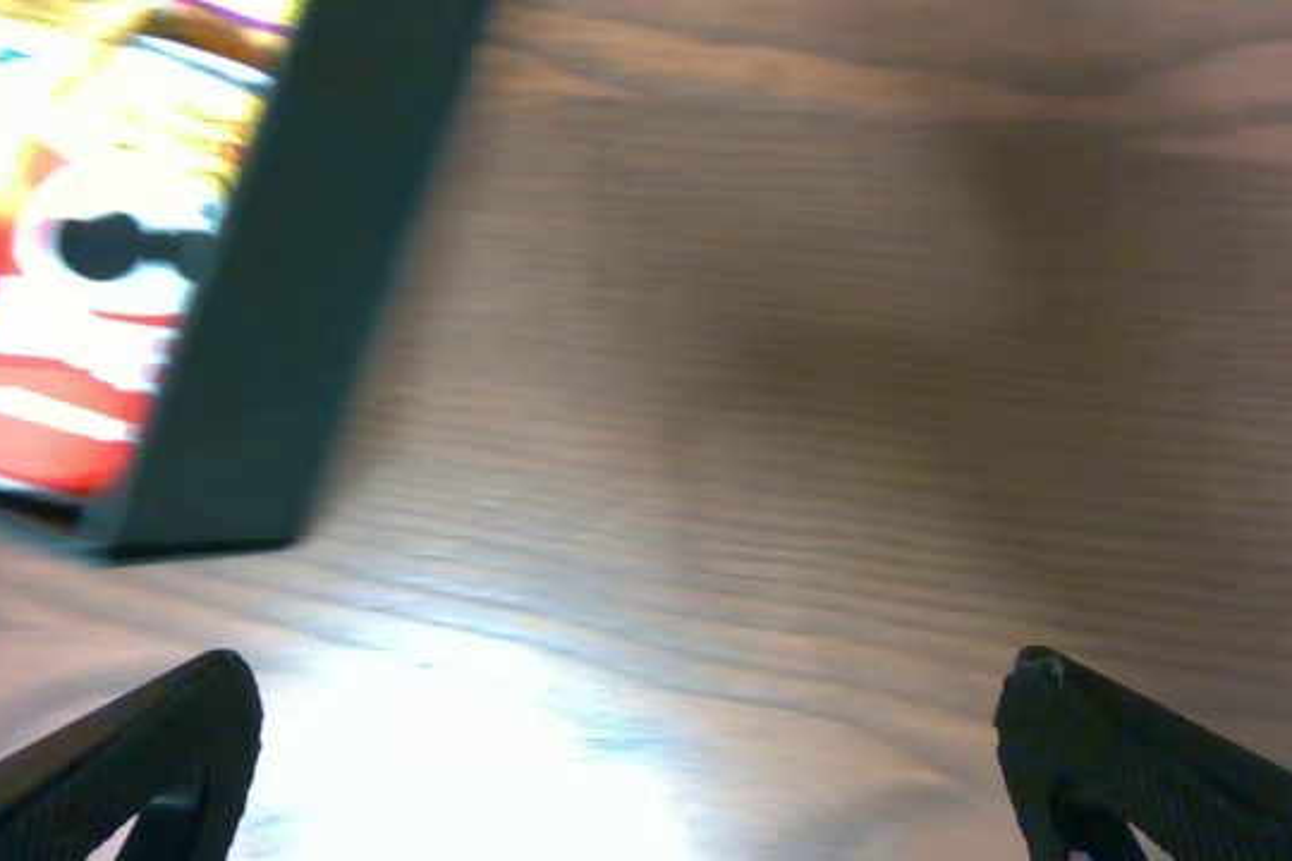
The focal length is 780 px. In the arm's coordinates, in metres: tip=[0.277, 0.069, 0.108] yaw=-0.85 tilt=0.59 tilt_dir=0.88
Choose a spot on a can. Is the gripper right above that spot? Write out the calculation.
Can: pixel (94, 266)
Where the gripper would land: (662, 620)
Error right in the picture ≈ -0.116 m
Error up in the picture ≈ 0.077 m
Picture right, in the arm's axes = (cos(yaw), sin(yaw)) = (cos(-0.85), sin(-0.85)) = (0.660, -0.751)
Picture up, in the arm's axes = (-sin(yaw), cos(yaw)) = (0.751, 0.660)
Move = error right × picture right + error up × picture up = -0.116 × (0.660, -0.751) + 0.077 × (0.751, 0.660) = (-0.019, 0.138) m
Goal = tip + move = (0.277, 0.069) + (-0.019, 0.138) = (0.258, 0.207) m
Distance to move = √((-0.019)² + 0.138²) = 0.139 m
Lined up (within 0.02 m)? 0.139 ≥ 0.02, so no
